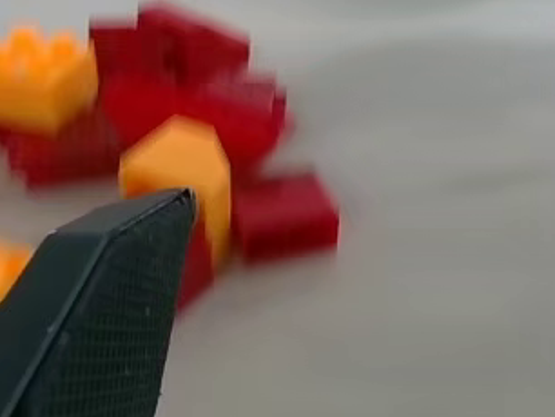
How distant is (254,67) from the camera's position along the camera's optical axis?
0.34 metres

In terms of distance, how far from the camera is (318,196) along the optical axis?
0.729 ft

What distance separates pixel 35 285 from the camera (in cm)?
7.3

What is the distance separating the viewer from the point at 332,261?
217 millimetres

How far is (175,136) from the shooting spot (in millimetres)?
222

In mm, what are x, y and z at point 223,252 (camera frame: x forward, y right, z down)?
(215, -15, 13)

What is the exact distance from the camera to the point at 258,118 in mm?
242

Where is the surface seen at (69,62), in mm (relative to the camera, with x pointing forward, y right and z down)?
(254, -70, -50)

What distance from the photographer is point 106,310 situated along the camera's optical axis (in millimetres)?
75

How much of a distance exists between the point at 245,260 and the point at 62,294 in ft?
0.48

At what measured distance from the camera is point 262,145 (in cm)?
23.8

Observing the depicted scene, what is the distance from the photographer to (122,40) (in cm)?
27.6

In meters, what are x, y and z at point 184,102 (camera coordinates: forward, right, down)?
(0.249, -0.031, -0.036)
